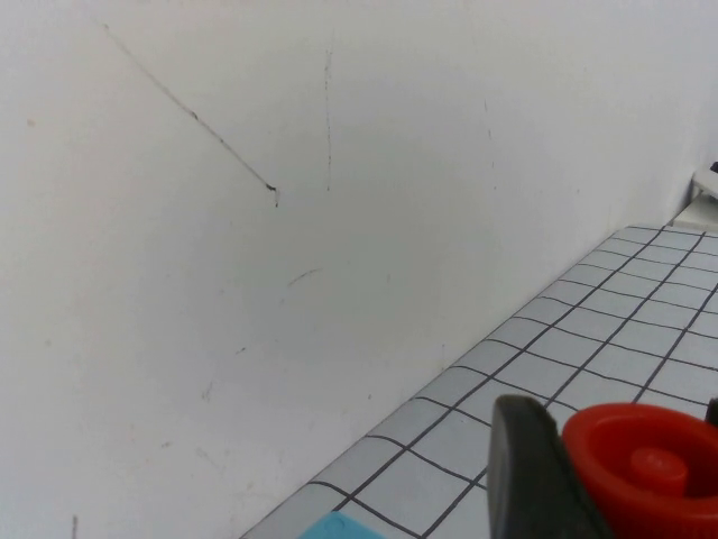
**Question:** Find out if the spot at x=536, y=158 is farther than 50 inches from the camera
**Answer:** No.

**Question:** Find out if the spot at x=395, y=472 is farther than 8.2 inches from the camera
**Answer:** Yes.

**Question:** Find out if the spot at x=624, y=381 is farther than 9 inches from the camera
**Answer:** Yes.

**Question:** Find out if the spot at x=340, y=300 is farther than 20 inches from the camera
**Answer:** No.

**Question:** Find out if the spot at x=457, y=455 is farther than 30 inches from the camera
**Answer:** No.

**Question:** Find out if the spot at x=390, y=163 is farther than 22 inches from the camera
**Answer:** No.

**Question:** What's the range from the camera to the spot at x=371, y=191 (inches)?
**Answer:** 13.8 inches.

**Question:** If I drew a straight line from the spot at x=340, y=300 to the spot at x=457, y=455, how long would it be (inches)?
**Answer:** 4.3 inches.

